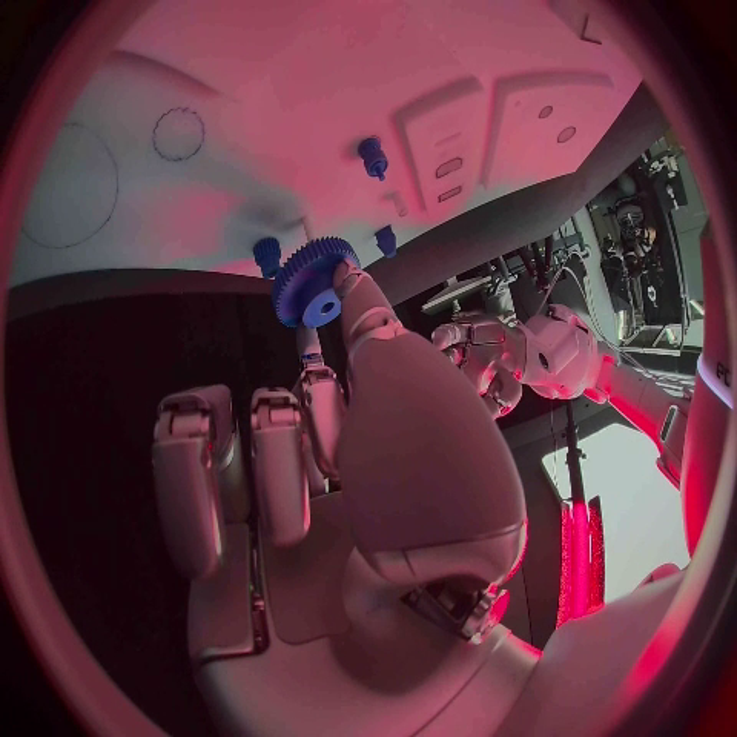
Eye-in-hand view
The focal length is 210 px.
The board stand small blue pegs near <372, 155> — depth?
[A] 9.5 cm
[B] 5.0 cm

[A]

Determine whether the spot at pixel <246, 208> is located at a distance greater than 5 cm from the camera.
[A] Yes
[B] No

[A]

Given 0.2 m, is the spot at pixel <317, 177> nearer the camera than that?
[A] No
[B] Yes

[B]

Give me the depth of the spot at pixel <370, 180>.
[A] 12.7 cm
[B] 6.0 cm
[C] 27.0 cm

[A]

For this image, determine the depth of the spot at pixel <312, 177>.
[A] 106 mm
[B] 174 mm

[A]

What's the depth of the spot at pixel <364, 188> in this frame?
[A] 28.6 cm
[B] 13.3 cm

[B]

